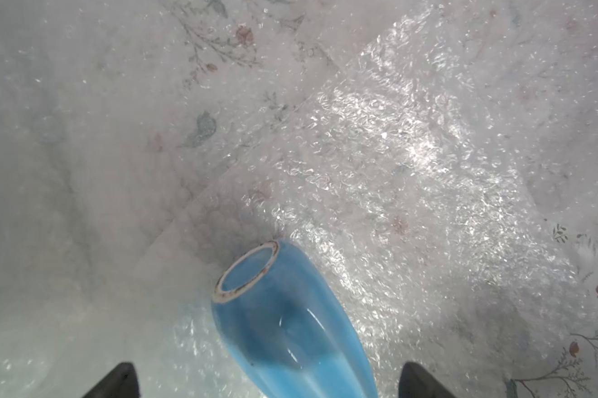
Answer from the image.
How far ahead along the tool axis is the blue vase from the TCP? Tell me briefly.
Around 3.1 cm to go.
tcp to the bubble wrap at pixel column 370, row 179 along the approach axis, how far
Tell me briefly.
Roughly 13.2 cm.
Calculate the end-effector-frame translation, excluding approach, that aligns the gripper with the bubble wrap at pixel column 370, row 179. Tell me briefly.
The offset is 6.7 cm right and 0.9 cm up.
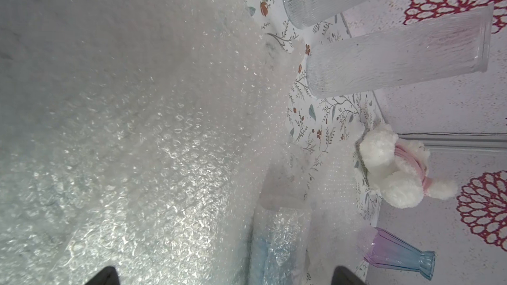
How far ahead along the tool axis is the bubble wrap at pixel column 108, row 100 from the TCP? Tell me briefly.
Around 11.0 cm to go.
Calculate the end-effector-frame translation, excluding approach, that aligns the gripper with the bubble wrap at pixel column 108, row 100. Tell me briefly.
The offset is 9.4 cm left and 4.4 cm up.
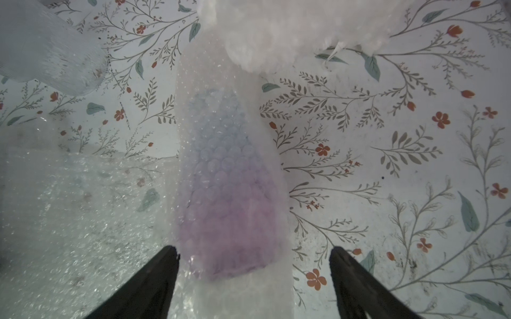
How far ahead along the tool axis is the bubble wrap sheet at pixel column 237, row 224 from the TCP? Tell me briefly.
Around 2.1 cm to go.
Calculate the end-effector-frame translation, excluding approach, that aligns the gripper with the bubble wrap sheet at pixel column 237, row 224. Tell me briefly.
The offset is 1.1 cm left and 0.1 cm up.
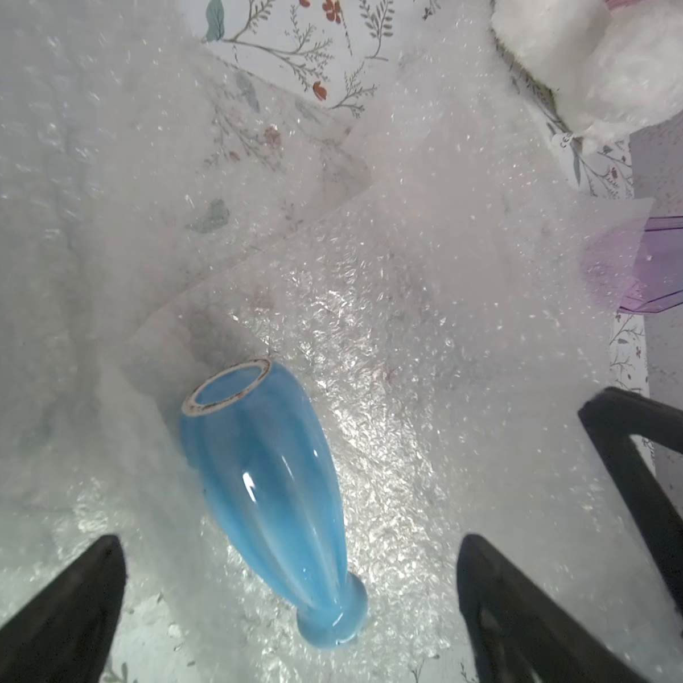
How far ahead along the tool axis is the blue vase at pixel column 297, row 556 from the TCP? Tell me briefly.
Around 3.8 cm to go.
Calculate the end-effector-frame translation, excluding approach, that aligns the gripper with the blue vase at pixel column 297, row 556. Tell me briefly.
The offset is 0.1 cm right and 5.5 cm down.
